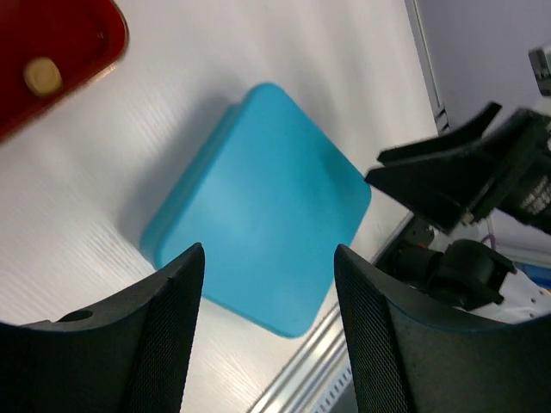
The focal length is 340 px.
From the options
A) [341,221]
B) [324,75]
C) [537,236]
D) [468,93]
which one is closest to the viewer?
[341,221]

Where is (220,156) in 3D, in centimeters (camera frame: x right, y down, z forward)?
(-4.3, -4.0, 25.9)

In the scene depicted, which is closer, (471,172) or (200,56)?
(471,172)

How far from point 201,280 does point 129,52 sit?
223mm

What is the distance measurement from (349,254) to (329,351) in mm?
391

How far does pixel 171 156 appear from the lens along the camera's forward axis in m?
0.305

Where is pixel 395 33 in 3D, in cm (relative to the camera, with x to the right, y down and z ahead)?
(17.0, -24.8, 47.6)

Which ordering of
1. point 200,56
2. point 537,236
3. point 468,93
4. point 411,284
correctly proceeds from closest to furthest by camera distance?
point 200,56 < point 411,284 < point 468,93 < point 537,236

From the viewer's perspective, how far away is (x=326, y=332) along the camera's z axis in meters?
0.465

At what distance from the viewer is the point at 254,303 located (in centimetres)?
29.7

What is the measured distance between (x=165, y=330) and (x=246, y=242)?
190 millimetres

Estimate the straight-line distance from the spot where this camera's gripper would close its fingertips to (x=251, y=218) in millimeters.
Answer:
135

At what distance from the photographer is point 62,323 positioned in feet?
0.208

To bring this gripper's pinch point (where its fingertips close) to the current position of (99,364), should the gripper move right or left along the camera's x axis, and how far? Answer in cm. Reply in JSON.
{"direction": "left", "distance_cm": 2.7}

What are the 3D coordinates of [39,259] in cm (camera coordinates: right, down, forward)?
(-17.9, 3.9, 25.3)

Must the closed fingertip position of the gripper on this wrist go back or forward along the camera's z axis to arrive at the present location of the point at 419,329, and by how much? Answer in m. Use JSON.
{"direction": "back", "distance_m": 0.085}

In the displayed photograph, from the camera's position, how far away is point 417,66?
52.2cm

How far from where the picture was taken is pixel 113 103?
0.887ft

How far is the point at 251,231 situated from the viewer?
28.4 cm

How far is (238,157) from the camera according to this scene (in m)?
0.268

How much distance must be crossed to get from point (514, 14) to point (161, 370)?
0.644m

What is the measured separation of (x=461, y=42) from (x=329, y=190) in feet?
1.420

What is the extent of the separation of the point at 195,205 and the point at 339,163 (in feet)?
0.517

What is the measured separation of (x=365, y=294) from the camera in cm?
10.1

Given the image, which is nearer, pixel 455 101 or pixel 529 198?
pixel 529 198

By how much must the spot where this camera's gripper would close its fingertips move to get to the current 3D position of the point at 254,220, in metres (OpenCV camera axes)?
(-0.015, -0.008, 0.135)

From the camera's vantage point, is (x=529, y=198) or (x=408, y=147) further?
(x=408, y=147)
